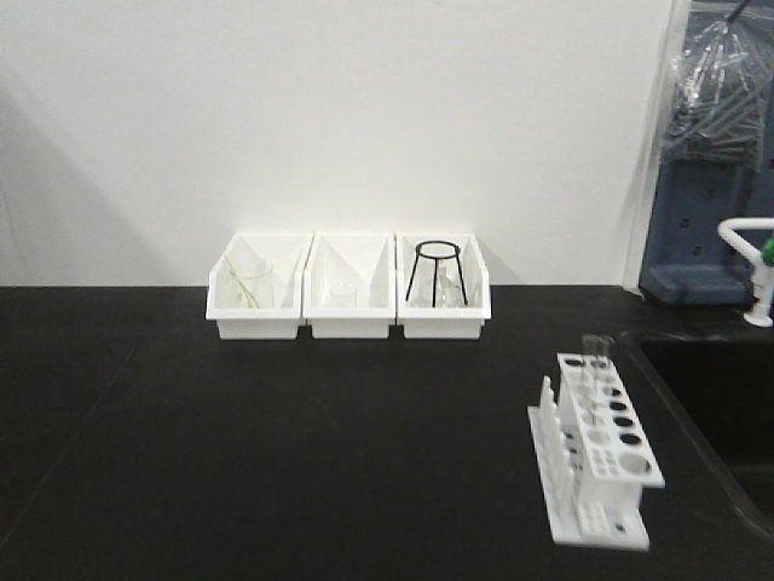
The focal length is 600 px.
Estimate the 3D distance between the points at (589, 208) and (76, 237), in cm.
101.1
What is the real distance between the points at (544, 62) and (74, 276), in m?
1.002
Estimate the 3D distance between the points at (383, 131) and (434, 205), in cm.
17.1
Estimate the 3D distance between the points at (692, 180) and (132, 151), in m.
1.046
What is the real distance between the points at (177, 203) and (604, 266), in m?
0.860
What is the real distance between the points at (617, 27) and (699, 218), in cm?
38.8
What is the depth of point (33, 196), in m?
1.134
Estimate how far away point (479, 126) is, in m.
1.091
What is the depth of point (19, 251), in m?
1.182
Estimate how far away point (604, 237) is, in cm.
118.4
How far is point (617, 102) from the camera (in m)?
1.080
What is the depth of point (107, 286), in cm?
122.2
